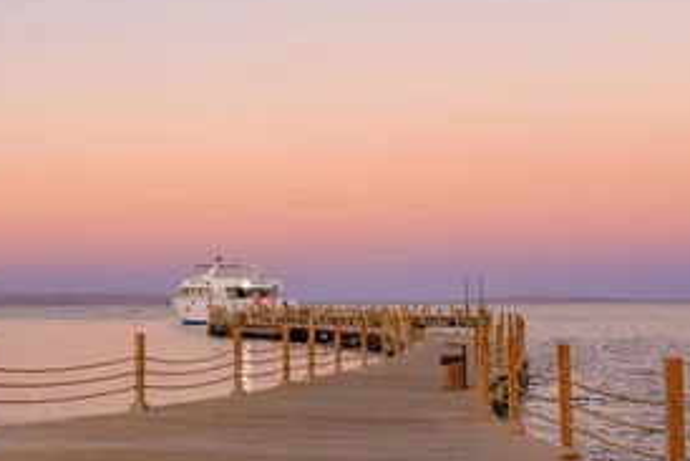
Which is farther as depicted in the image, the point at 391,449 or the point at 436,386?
the point at 436,386

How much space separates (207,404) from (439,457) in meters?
7.90

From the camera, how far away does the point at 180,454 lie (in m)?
12.9

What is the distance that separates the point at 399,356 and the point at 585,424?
671 centimetres

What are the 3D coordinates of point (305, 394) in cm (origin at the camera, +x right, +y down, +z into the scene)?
(-75, 309, 2245)

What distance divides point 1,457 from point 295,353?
46.0 m

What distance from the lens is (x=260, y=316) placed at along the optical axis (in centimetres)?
7640

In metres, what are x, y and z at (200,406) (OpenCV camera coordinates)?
(-2.40, 2.92, 19.50)

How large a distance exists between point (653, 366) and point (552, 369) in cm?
667

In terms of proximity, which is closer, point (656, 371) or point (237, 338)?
point (237, 338)

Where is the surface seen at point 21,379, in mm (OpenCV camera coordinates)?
(-15067, 6962, 54270)

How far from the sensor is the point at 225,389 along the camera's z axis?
42207 millimetres

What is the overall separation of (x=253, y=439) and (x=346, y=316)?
5583 cm

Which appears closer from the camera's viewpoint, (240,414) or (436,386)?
(240,414)

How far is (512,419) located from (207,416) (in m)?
4.66

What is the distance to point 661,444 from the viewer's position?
2749 cm

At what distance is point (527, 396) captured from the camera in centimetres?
3736

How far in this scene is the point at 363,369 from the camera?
98.3ft

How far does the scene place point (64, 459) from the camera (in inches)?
480

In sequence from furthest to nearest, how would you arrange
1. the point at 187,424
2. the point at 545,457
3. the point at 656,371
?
the point at 656,371 → the point at 187,424 → the point at 545,457

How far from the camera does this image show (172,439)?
14.5 meters

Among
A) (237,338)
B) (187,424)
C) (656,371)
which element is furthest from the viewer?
(656,371)

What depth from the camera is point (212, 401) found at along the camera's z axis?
20.7 metres
